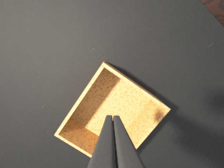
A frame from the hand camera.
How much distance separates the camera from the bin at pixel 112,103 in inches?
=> Maybe 13.5 in.
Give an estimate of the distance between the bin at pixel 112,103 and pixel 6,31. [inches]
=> I get 12.0 in.
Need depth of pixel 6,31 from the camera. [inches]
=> The camera is 11.7 in from pixel 6,31.
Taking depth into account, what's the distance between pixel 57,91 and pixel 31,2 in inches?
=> Close to 8.3 in.
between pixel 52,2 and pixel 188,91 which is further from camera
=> It's pixel 188,91.
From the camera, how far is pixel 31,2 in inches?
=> Roughly 11.4 in from the viewpoint.
